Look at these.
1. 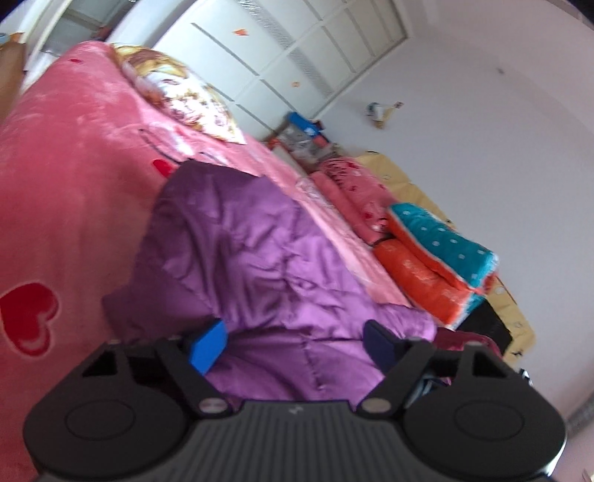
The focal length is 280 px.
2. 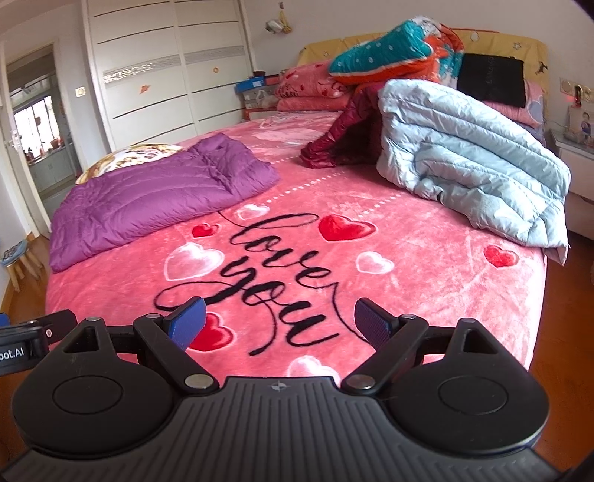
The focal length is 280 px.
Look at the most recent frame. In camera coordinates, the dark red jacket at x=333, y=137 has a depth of two feet.
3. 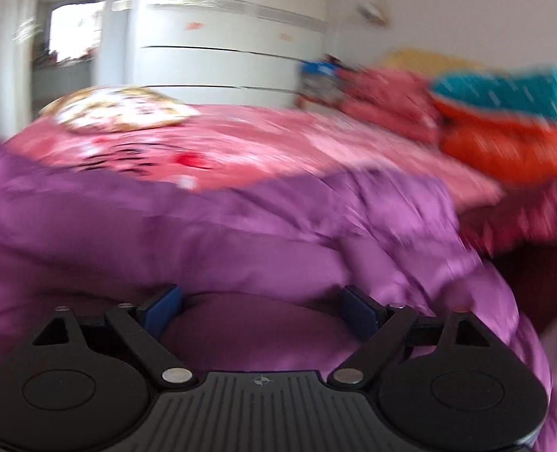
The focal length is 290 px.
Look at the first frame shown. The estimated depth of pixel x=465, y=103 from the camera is five feet.
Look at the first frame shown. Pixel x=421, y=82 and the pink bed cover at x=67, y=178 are eight feet apart.
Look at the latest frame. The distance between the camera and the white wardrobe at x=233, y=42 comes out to six feet.
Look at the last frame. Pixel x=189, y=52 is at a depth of five feet.
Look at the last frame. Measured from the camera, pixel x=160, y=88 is six feet away.
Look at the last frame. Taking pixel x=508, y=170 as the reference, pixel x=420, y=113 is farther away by one foot.
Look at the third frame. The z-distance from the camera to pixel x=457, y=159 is three feet.
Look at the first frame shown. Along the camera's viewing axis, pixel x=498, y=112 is five feet out.
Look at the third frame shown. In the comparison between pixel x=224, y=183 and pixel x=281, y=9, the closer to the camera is pixel x=224, y=183.
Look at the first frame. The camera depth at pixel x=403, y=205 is four feet.
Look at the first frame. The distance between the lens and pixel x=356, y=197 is five feet.
